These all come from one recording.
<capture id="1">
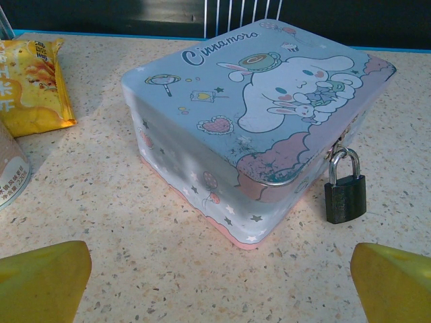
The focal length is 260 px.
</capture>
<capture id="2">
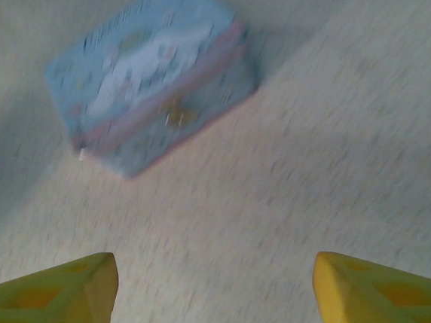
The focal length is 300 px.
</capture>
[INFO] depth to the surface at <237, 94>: 0.28 m
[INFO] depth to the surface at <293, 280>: 0.23 m
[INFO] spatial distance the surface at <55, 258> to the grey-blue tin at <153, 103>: 0.19 m
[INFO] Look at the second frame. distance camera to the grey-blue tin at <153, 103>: 0.24 m
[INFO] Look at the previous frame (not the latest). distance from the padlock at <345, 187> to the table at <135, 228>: 0.15 m
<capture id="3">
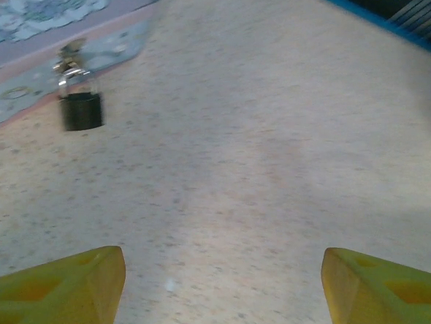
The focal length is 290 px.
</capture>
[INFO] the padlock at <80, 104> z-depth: 0.22 m
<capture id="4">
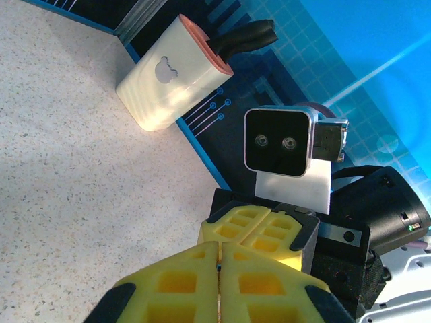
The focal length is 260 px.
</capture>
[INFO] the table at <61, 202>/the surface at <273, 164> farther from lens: the table at <61, 202>
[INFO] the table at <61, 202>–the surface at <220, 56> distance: 0.40 m
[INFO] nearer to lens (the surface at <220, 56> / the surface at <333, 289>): the surface at <333, 289>
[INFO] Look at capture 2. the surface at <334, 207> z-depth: 0.24 m
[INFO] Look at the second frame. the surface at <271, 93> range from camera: 0.29 m
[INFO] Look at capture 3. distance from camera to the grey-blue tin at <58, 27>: 0.18 m
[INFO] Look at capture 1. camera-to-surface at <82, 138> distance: 0.24 m
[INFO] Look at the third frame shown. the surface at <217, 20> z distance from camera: 0.34 m
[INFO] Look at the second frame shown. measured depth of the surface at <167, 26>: 0.26 m
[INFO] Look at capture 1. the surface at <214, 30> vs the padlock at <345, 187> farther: the surface at <214, 30>
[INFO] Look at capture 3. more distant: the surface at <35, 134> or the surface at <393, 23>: the surface at <393, 23>
